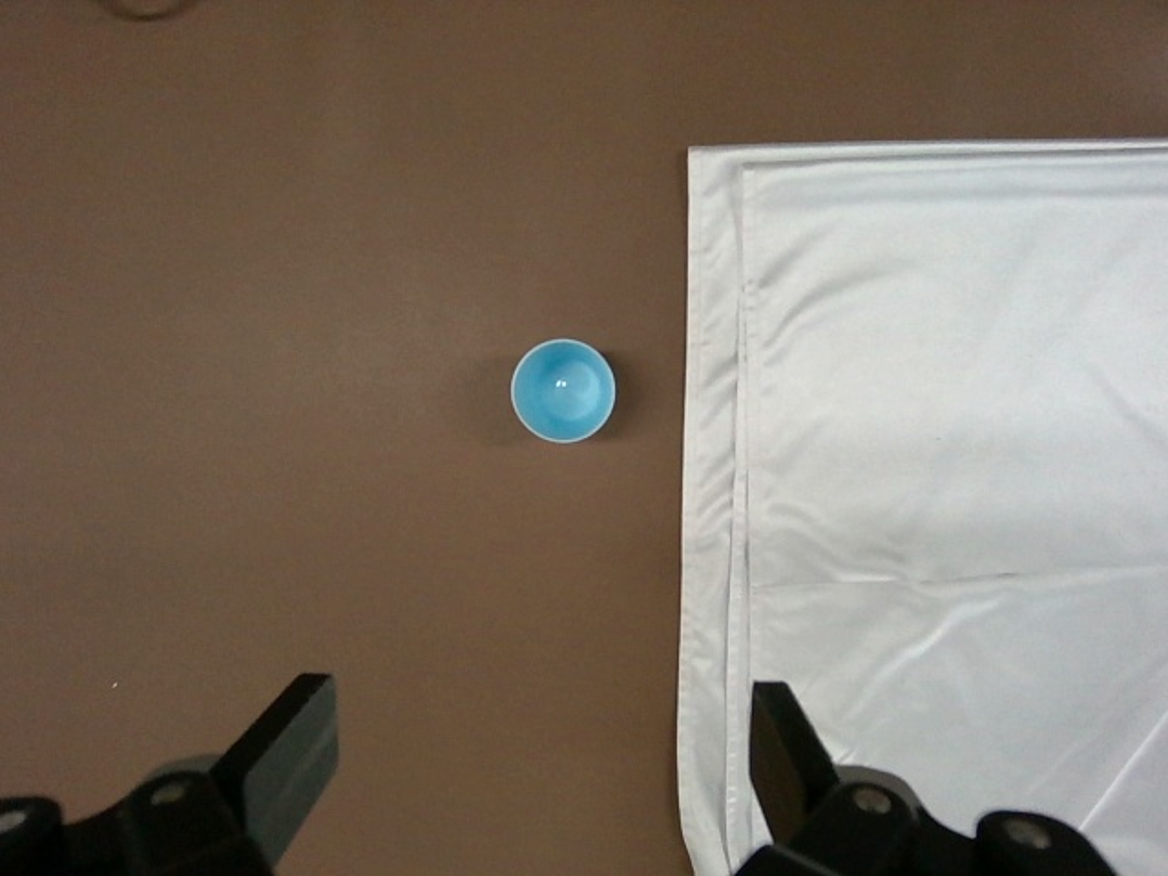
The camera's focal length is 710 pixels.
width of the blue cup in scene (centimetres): 8.3
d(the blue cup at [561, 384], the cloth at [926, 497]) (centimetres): 32.6
